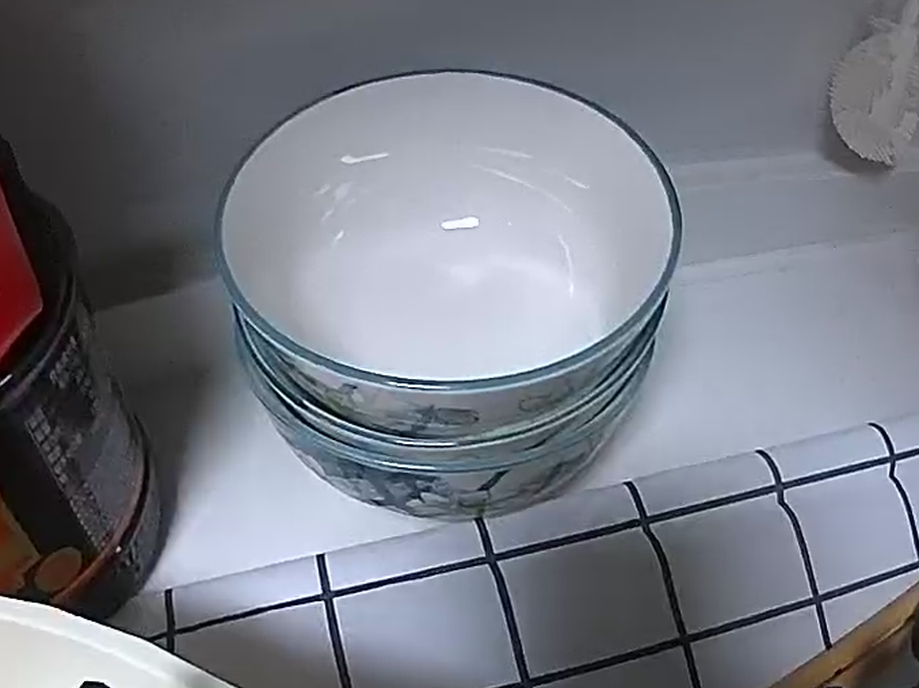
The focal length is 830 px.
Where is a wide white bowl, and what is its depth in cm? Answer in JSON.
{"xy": [443, 248], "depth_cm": 22.3}
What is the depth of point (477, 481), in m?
0.21
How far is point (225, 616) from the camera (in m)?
0.22
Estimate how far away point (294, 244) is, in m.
0.20
